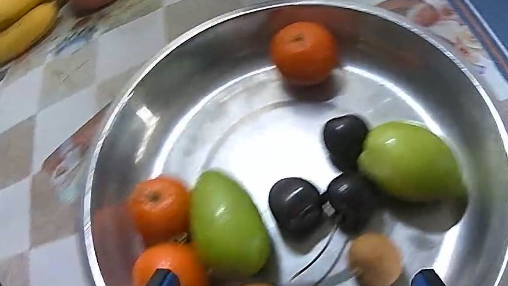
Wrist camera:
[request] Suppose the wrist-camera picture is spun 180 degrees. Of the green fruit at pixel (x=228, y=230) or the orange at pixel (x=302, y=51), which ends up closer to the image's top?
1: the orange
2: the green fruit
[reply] 2
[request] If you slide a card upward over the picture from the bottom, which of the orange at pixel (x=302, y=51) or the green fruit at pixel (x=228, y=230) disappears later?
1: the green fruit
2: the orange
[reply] 2
